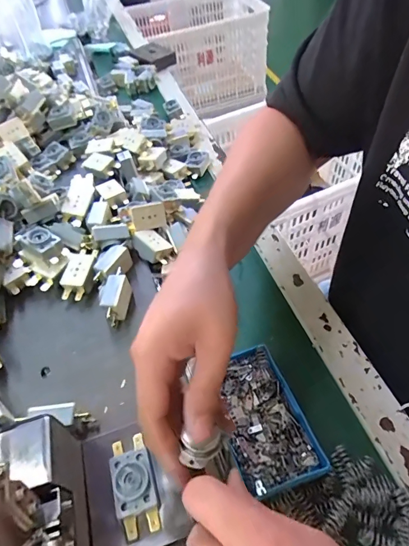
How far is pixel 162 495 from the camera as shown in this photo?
0.253 m

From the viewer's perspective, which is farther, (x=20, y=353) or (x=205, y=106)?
(x=205, y=106)

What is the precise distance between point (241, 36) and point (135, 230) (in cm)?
130.5

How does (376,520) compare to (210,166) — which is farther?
(210,166)

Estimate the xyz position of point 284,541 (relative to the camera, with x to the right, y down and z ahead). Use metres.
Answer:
(0.035, 0.117, 0.165)

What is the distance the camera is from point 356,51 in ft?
0.915

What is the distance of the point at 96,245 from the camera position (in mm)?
400

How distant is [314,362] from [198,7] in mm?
1701

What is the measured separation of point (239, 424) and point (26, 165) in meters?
0.405

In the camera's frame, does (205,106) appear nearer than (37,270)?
No

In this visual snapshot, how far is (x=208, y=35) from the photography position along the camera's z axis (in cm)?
137.3

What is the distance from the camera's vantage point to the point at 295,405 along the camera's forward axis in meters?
0.318

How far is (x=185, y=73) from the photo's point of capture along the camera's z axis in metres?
1.416

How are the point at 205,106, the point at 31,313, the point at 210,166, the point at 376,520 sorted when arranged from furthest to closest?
the point at 205,106
the point at 210,166
the point at 31,313
the point at 376,520

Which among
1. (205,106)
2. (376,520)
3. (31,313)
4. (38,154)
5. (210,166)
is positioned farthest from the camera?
(205,106)

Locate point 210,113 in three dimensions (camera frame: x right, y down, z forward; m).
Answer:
(0.025, -0.644, 1.524)

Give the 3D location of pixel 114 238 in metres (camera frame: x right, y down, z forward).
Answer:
(-0.096, -0.037, 0.402)

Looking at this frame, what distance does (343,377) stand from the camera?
13.80 inches

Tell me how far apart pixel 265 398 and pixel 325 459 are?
0.068m

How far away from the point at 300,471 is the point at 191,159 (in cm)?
42.0

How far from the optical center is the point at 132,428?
28.6cm

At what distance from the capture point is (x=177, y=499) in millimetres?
251

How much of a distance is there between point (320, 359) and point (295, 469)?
0.104 m
